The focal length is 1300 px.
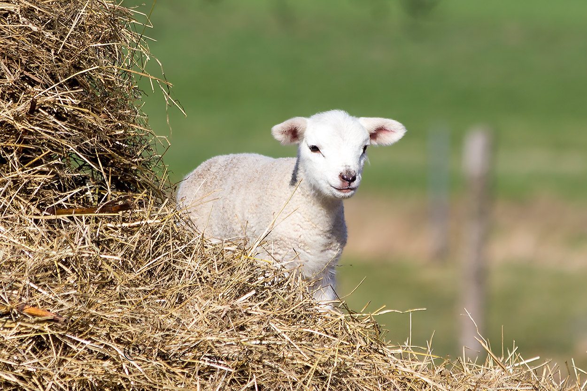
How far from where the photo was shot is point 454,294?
27859 mm

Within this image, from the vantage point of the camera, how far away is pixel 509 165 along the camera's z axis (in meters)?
44.7

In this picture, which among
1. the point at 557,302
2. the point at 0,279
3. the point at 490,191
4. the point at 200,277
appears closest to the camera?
the point at 0,279

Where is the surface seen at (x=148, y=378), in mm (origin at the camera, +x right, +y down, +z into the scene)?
(-607, 763, 5434)

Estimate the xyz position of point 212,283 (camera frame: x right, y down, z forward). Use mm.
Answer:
(-411, 449, 6645)

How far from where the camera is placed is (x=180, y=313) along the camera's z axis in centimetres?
600

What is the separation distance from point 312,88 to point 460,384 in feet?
184

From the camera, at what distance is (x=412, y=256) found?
29906 millimetres

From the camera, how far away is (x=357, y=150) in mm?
8984

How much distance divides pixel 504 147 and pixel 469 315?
43.7m

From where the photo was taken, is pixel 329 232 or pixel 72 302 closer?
pixel 72 302

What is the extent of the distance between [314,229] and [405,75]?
58993 millimetres

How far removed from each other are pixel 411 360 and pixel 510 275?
2137cm

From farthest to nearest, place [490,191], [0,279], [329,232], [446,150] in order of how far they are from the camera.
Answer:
1. [446,150]
2. [490,191]
3. [329,232]
4. [0,279]

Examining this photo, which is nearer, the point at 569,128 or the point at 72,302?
the point at 72,302

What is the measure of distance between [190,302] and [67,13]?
177cm

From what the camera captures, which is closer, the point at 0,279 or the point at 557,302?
the point at 0,279

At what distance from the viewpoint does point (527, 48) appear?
7250 centimetres

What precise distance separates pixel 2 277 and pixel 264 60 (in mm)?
63991

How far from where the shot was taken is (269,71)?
223ft

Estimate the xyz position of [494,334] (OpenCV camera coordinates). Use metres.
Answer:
(3.76, 2.60, 24.36)

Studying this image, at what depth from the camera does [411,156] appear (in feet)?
155

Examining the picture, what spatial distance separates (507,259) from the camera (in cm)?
2870
